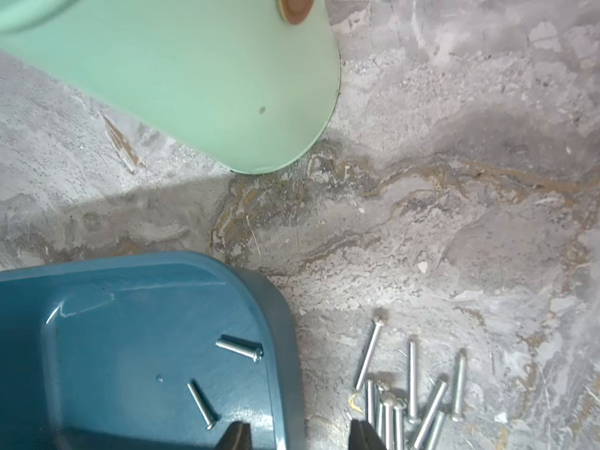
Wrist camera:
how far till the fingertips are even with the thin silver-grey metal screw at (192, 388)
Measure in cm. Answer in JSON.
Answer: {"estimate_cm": 9.1}
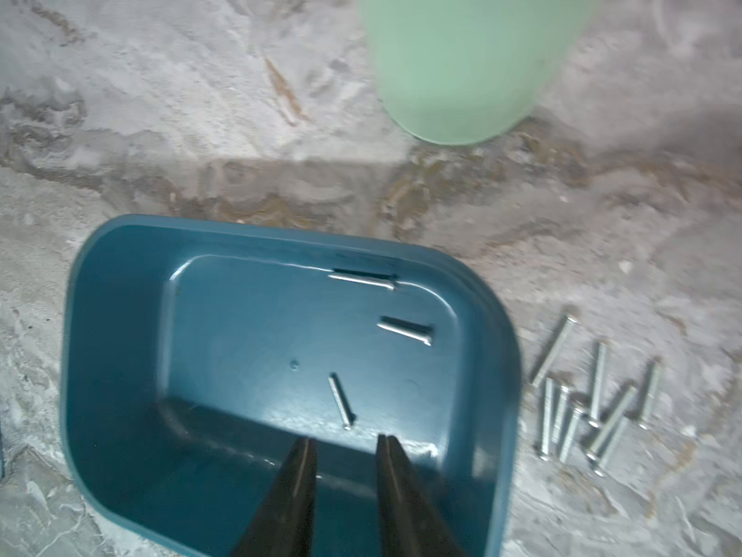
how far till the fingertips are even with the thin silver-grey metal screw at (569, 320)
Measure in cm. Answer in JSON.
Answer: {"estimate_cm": 8.4}
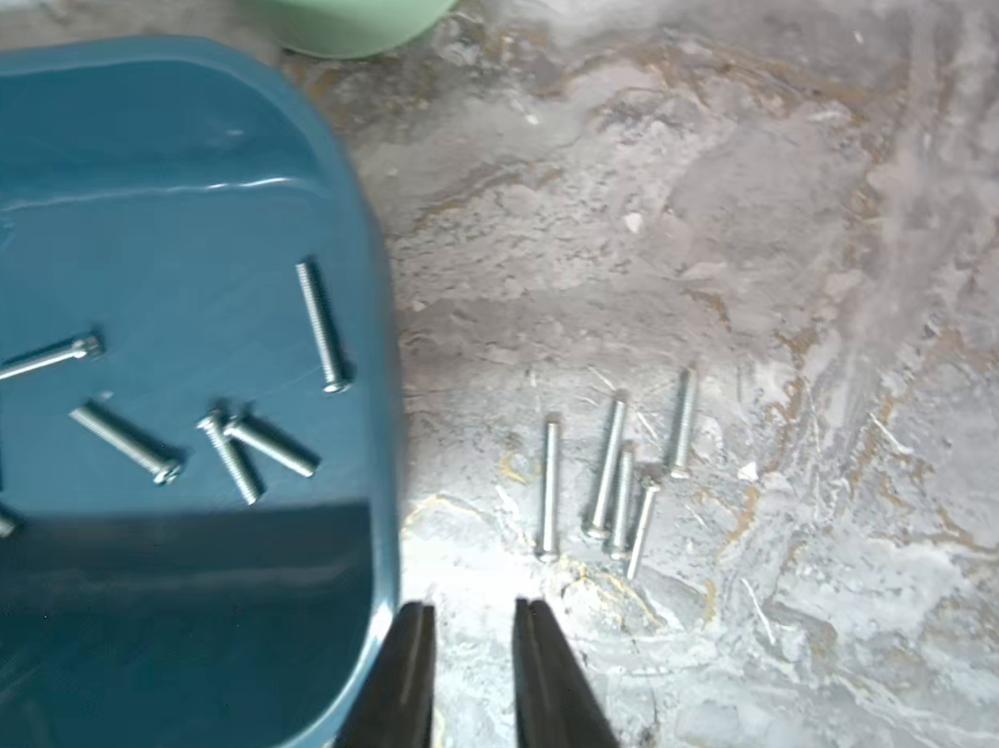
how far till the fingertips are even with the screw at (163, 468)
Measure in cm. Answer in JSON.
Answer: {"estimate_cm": 8.8}
